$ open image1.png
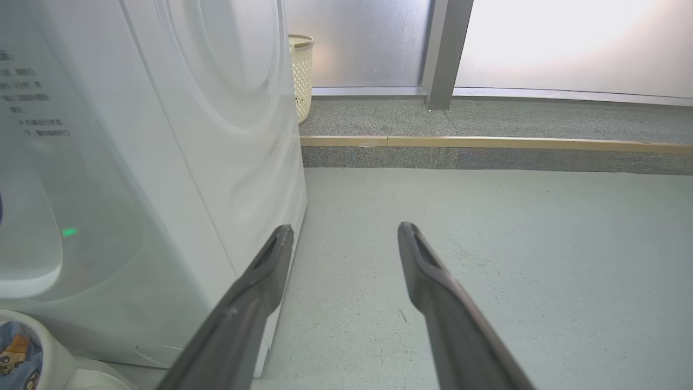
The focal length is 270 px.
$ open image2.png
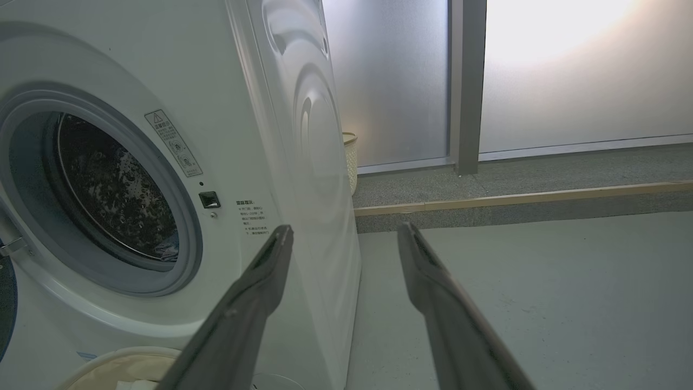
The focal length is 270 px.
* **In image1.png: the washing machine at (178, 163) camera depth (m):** 0.213
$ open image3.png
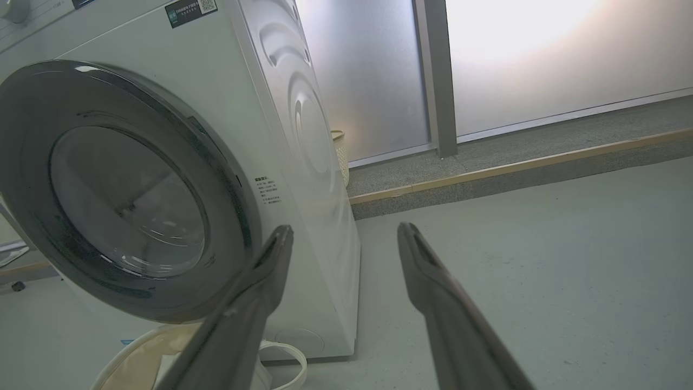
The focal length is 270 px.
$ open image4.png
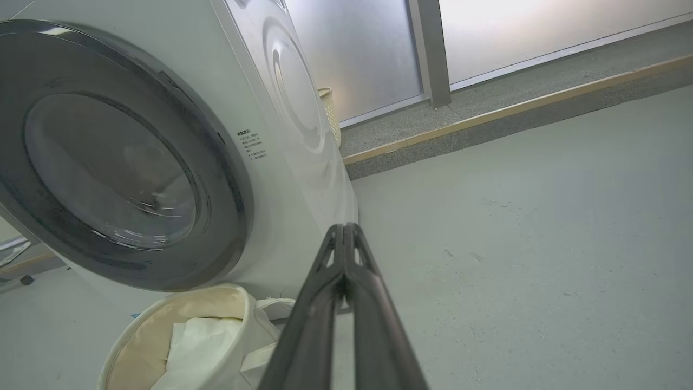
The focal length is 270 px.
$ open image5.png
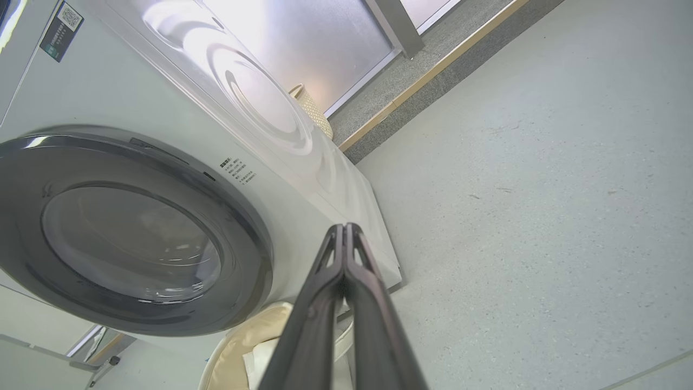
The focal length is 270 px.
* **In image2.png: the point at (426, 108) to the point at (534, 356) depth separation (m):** 0.573
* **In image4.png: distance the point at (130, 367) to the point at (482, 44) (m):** 1.616
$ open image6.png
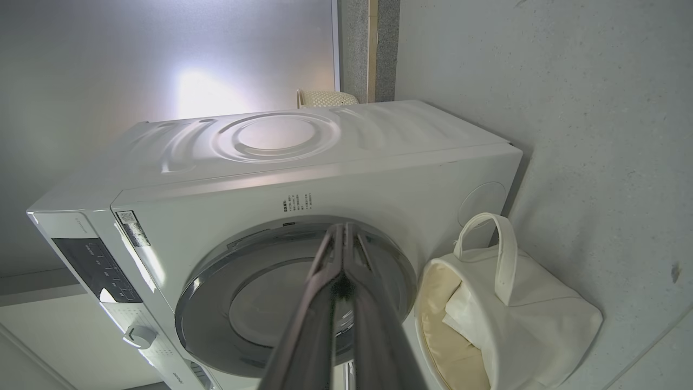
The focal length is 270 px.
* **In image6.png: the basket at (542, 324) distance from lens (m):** 0.396
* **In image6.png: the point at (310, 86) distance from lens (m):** 1.245
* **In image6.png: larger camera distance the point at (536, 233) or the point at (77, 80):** point at (77, 80)
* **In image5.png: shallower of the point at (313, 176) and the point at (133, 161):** point at (133, 161)
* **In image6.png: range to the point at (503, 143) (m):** 0.537
